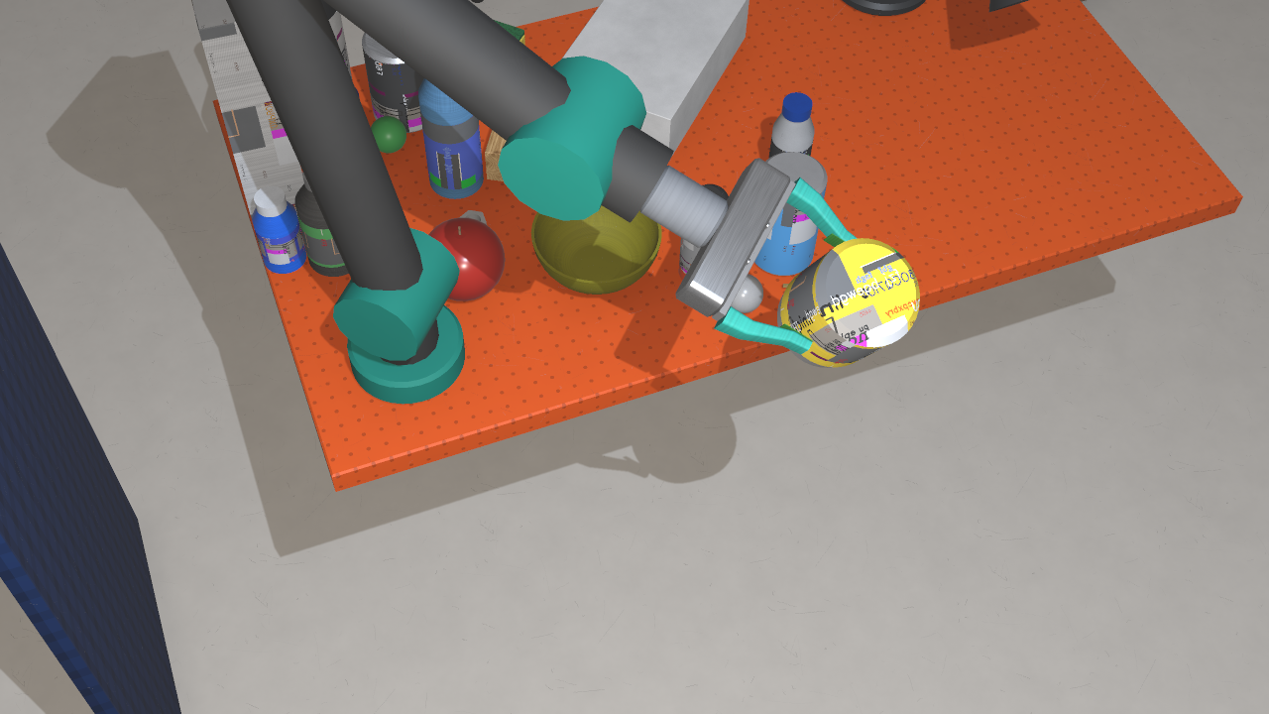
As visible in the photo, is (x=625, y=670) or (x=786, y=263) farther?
(x=625, y=670)

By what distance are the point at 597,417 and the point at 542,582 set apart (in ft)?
0.992

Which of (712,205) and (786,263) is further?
(786,263)

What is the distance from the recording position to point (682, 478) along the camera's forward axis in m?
2.317

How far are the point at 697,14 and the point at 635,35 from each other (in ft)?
0.255

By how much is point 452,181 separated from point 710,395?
3.048ft

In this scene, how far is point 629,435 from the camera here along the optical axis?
7.745ft

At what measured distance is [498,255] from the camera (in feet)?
4.840

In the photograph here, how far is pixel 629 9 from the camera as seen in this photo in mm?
1677

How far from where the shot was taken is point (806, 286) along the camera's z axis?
113.4 cm

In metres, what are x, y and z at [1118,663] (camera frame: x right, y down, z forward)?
(0.698, 0.442, 2.150)

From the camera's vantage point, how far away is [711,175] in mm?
1621

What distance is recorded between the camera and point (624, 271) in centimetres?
153.3

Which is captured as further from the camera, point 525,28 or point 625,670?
point 625,670

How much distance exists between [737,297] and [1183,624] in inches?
43.06

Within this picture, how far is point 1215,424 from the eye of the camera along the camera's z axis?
239.7 centimetres

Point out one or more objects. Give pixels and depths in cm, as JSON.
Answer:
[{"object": "jar", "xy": [851, 302], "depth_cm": 111.2}, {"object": "bottle", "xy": [450, 144], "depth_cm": 152.5}]

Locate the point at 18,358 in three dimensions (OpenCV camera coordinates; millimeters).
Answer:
(-666, 2, 1613)
